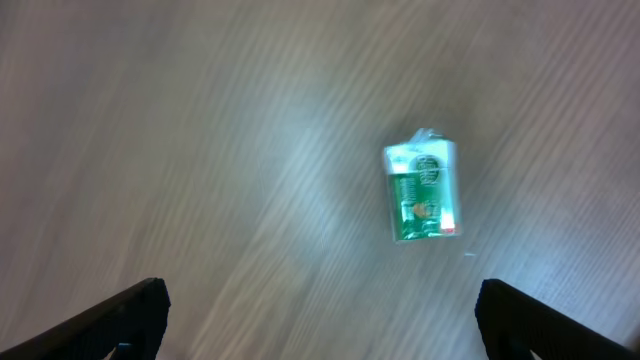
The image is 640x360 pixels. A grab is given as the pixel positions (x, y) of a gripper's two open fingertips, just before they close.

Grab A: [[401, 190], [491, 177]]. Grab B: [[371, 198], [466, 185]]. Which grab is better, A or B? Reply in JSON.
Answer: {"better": "B", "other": "finger_hits_object"}

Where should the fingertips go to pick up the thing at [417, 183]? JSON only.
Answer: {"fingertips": [[377, 193], [459, 182]]}

